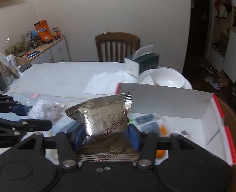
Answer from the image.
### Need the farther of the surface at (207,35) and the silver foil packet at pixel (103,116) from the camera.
the surface at (207,35)

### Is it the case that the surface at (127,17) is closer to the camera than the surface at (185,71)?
yes

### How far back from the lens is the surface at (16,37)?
around 80.7 centimeters

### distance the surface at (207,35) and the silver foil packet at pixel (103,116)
around 318.4 centimeters

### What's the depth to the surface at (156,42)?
around 114.3 centimeters

